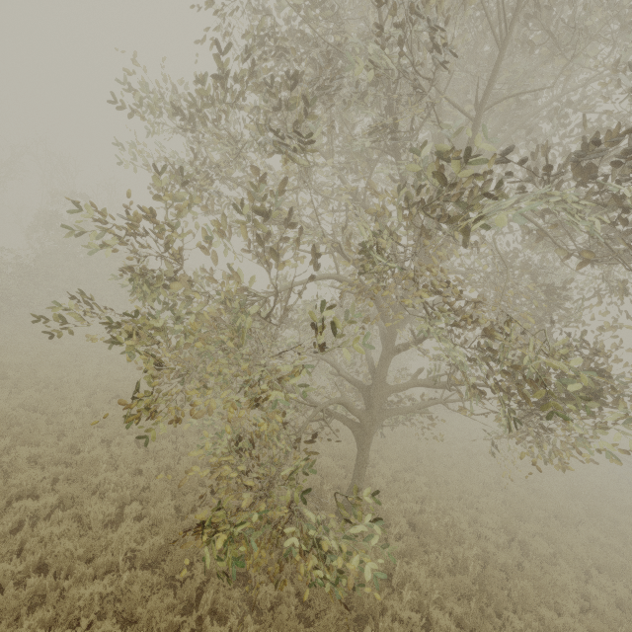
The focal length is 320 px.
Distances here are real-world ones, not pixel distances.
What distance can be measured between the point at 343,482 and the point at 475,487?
18.9ft

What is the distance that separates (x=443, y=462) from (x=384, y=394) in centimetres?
865

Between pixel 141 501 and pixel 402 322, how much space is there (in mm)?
8480

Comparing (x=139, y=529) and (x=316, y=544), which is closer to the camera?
(x=316, y=544)

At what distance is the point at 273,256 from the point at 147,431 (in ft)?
10.8

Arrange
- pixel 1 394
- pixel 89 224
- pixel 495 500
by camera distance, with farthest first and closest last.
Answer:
pixel 89 224, pixel 495 500, pixel 1 394

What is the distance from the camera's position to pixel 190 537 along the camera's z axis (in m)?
7.19

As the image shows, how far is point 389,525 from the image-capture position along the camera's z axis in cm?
970

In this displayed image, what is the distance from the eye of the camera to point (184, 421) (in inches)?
470

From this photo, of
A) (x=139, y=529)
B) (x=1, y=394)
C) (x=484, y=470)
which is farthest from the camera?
(x=484, y=470)

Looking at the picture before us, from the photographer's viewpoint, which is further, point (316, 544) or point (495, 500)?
point (495, 500)

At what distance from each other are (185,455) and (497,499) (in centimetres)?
1205

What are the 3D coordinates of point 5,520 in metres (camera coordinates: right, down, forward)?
(-6.40, 4.22, 6.51)

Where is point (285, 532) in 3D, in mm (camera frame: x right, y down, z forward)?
(-476, 3424, 4992)

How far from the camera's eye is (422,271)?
4.55 m

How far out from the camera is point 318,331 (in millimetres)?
4023

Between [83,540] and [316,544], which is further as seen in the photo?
[83,540]

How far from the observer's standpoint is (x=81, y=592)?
215 inches

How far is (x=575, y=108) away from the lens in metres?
7.32

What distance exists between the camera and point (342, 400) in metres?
7.97

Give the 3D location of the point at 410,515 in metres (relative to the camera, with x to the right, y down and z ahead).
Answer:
(3.07, 6.52, 10.30)

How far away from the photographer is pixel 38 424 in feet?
31.0

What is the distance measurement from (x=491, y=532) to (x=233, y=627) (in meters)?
8.44
